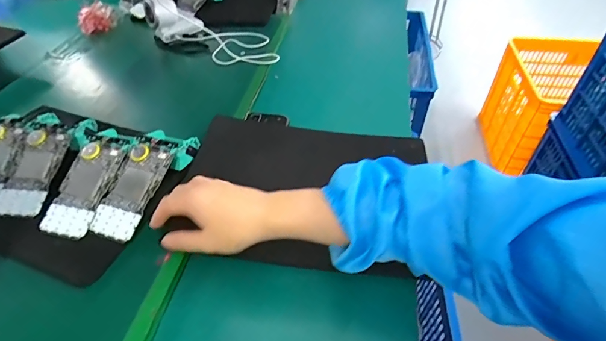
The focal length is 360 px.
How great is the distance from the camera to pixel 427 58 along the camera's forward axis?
58.18 inches

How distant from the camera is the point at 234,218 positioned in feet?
1.211

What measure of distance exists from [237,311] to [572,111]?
1159mm

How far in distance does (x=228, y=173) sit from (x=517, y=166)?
51.03 inches

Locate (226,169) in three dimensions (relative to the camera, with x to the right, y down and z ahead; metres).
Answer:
(-0.116, -0.001, 0.547)

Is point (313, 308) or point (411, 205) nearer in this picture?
point (411, 205)

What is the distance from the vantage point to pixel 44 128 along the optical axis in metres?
0.528

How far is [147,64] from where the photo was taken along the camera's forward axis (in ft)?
3.400

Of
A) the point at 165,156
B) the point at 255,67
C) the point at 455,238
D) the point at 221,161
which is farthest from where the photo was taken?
the point at 255,67

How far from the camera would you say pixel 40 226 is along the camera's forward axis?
458 millimetres

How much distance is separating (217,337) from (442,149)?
68.12 inches

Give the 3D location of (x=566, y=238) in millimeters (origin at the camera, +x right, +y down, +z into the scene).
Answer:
(185, 48, 253)

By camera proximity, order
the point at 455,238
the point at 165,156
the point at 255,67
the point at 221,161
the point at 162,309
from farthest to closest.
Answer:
the point at 255,67 → the point at 221,161 → the point at 165,156 → the point at 162,309 → the point at 455,238

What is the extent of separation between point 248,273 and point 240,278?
11 mm

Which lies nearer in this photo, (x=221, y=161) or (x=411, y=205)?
(x=411, y=205)

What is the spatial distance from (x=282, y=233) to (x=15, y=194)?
0.388 meters

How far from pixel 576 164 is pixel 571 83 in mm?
748

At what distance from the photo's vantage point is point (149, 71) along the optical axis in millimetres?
1051

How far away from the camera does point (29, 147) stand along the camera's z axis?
1.698ft

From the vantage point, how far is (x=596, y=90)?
39.31 inches

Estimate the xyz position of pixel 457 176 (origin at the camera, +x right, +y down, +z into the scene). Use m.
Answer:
(0.150, 0.006, 0.351)

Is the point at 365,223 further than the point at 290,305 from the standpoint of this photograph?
No

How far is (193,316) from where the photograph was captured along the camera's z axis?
418mm
